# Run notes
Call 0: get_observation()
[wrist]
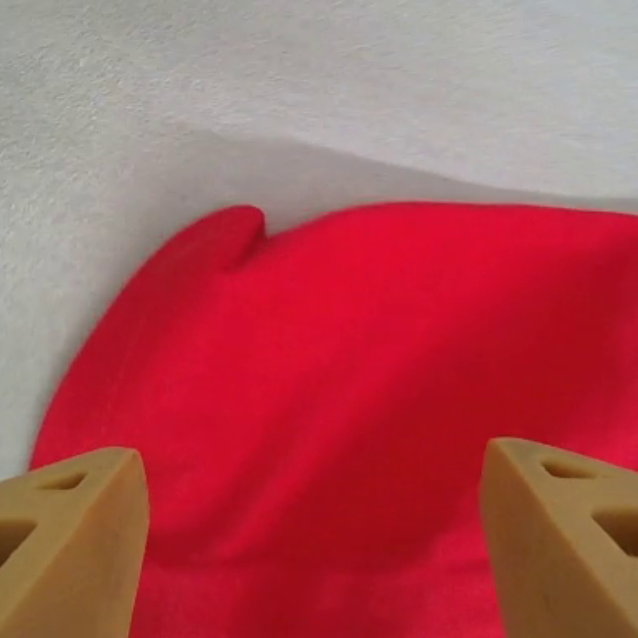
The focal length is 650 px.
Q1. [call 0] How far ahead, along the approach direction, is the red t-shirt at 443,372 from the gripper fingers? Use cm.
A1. 6.7 cm

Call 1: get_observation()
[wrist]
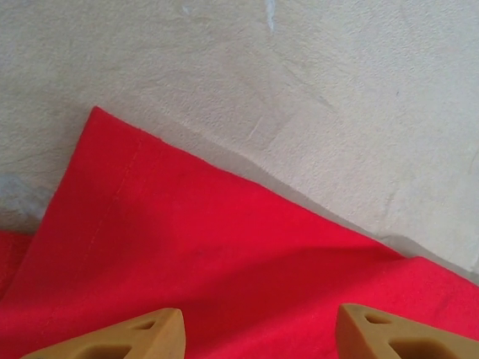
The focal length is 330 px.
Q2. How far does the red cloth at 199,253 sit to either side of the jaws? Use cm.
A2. 2.1 cm left

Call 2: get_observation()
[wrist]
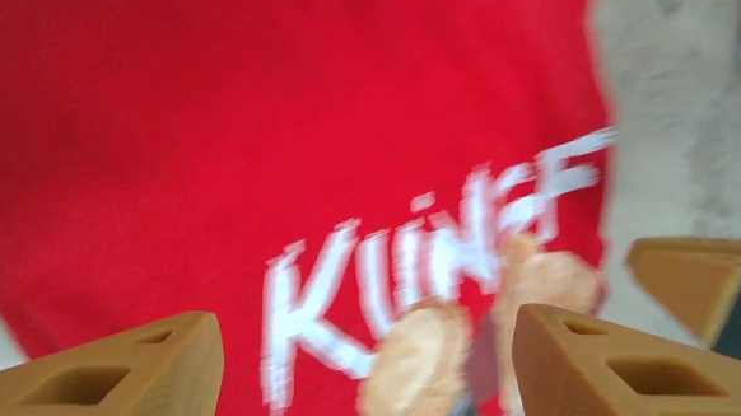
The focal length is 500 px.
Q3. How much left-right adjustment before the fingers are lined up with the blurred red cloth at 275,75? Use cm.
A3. 2.8 cm left

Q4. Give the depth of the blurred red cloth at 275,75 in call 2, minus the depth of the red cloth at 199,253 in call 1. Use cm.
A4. 3.7 cm

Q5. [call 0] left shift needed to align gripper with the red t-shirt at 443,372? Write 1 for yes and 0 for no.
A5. 0

